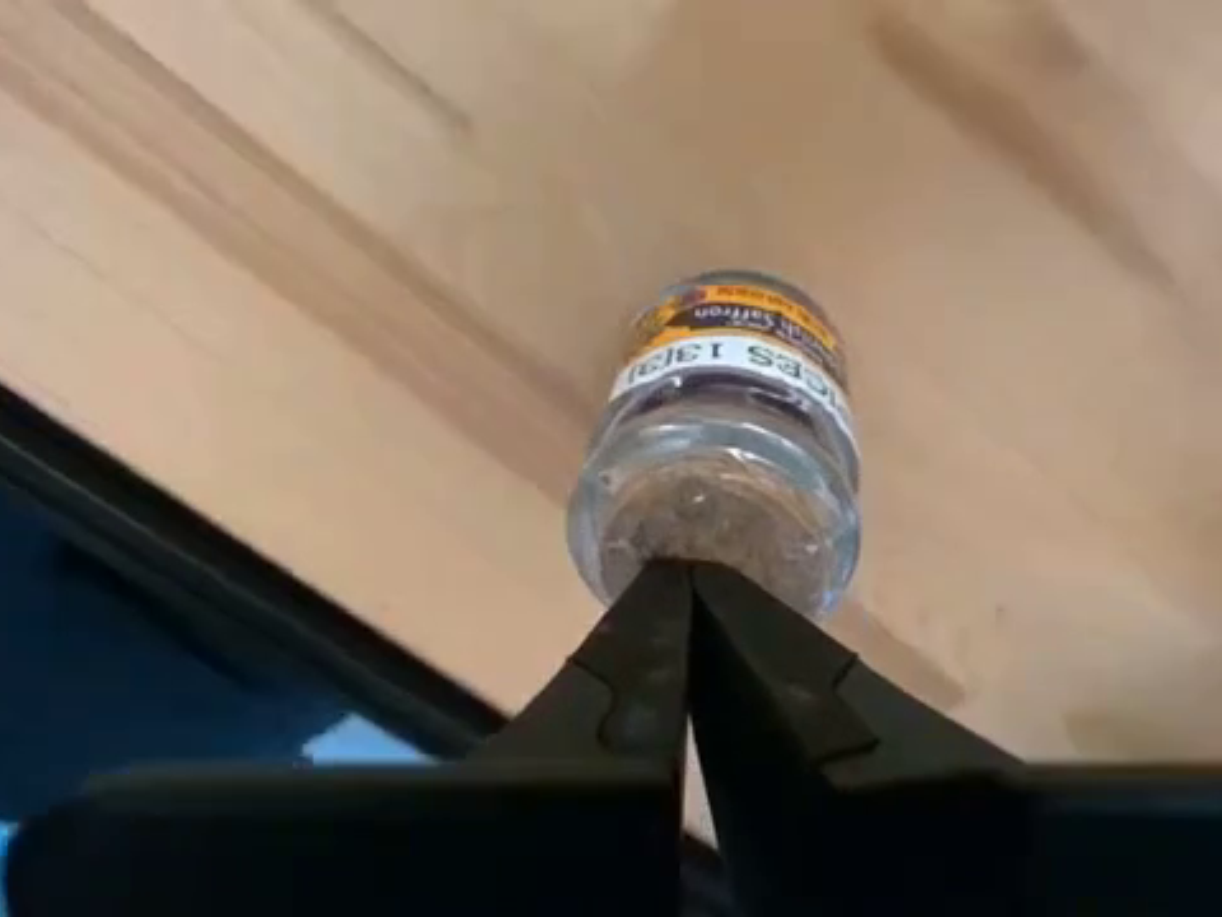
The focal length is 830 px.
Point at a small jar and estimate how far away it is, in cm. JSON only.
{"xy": [724, 462], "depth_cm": 9.8}
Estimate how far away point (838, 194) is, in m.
0.109
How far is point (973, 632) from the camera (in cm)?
14.6
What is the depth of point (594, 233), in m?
0.114
